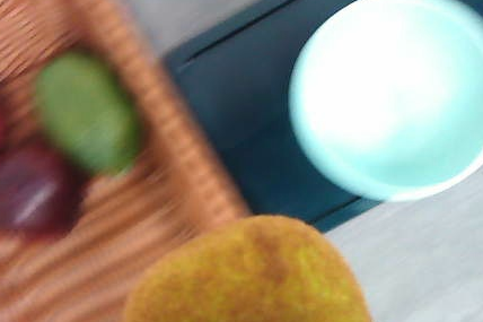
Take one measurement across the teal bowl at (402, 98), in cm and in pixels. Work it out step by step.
Physical span ≈ 12.3 cm
Edge pixels: (343, 8), (459, 181)
Apparent span = √((459 - 343)² + (181 - 8)²) = 208 px
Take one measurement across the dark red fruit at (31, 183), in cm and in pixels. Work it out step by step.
Physical span ≈ 5.5 cm
Edge pixels: (25, 230), (38, 141)
Apparent span = √((38 - 25)² + (230 - 141)²) = 90 px
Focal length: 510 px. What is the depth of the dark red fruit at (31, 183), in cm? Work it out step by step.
Depth = focal length · physical span / apparent span = 510 · 5.5 / 90 = 31.2 cm
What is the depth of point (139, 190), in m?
0.357
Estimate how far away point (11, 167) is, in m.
0.302
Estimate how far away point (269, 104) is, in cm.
36.1
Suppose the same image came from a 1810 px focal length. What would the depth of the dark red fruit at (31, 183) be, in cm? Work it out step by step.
Depth = focal length · physical span / apparent span = 1810 · 5.5 / 90 = 110.6 cm
